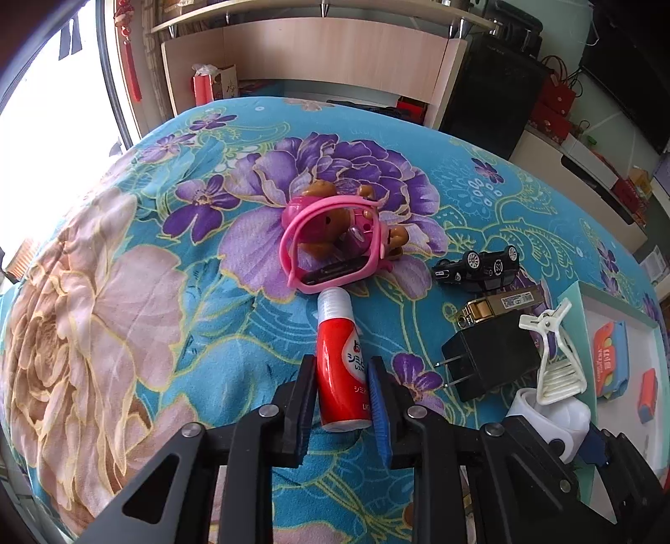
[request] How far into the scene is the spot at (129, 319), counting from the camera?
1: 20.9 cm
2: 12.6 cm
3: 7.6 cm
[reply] 2
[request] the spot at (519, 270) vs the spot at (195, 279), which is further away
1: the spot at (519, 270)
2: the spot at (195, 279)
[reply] 1
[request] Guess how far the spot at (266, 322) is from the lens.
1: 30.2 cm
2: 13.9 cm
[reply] 2
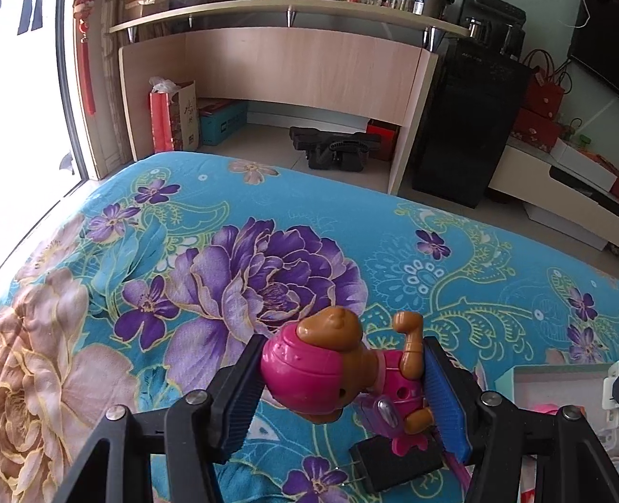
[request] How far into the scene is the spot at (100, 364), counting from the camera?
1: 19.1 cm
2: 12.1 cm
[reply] 1
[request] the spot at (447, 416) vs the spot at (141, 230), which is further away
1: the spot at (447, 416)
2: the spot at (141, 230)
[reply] 2
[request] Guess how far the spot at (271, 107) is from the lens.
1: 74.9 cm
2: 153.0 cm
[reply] 2
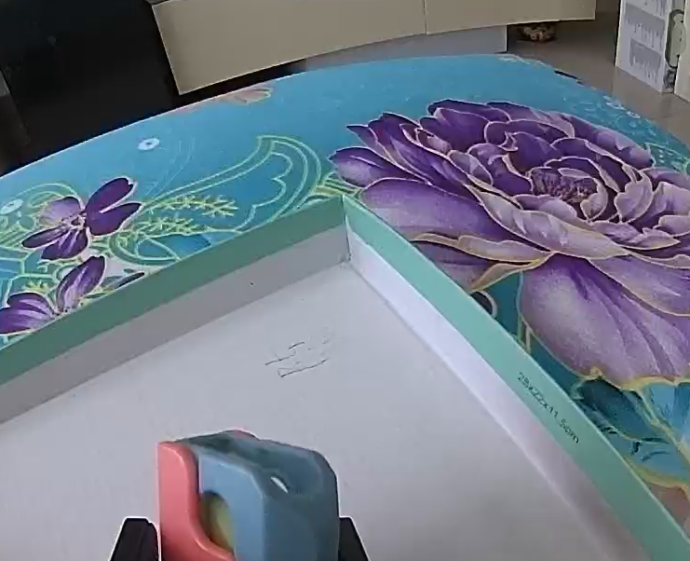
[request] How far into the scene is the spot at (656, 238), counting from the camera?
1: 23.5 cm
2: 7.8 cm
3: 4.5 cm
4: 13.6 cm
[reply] 1
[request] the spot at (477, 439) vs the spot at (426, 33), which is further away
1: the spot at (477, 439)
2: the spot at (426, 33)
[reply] 2
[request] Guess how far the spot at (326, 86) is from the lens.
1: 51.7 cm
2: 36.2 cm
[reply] 2
